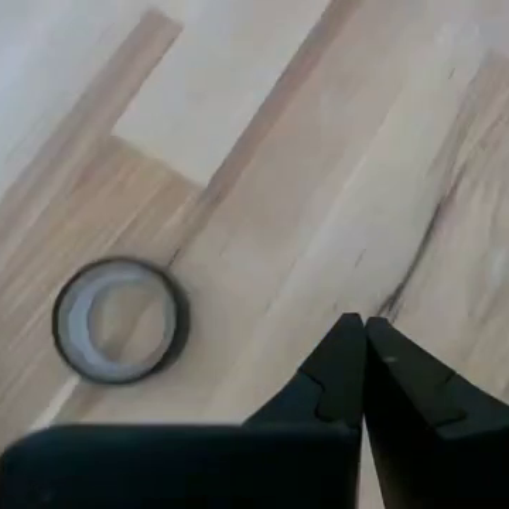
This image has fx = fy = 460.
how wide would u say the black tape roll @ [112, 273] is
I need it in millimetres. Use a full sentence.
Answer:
To grasp the black tape roll @ [112, 273], the gripper must open about 46 mm.
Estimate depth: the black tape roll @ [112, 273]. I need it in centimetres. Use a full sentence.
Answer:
From the viewpoint of this photo, the black tape roll @ [112, 273] is 16.6 cm away.
